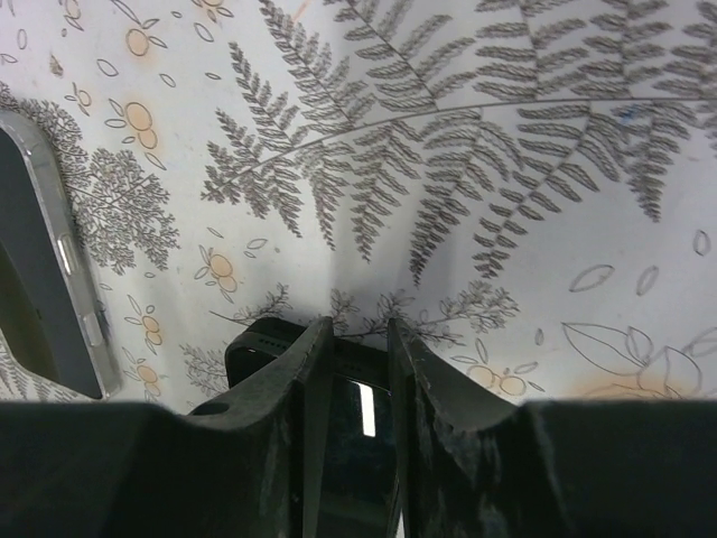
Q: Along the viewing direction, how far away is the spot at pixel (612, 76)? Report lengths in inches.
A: Estimated at 3.9 in.
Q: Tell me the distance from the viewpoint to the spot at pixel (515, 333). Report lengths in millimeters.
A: I'd estimate 138 mm.
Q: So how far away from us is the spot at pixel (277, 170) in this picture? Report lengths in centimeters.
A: Approximately 14.3 cm.
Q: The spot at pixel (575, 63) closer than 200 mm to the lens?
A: Yes.
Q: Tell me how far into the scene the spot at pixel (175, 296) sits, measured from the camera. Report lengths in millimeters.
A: Looks like 189 mm.
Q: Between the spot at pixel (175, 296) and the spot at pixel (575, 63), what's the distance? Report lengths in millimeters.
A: Just about 168 mm.
